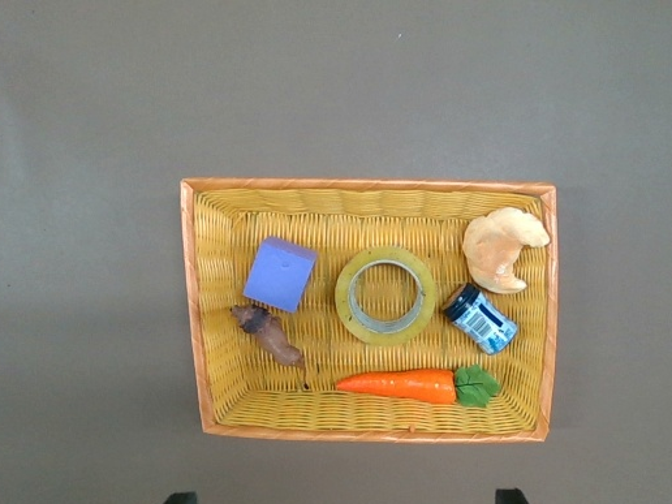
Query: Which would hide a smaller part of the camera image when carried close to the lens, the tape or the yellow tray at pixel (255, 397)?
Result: the tape
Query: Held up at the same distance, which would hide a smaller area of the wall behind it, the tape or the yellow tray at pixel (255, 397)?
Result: the tape
